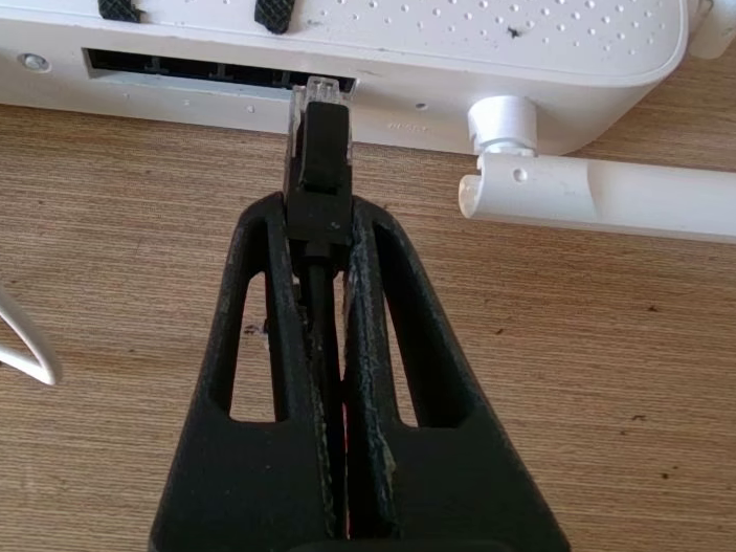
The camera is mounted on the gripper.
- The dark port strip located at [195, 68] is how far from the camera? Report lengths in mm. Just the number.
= 141
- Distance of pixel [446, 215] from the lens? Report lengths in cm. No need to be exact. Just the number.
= 16
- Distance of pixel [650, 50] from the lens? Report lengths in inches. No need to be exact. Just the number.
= 6
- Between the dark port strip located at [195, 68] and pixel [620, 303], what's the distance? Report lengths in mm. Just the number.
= 108
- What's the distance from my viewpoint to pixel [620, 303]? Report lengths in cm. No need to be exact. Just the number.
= 16
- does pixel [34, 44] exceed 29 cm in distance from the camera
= No.
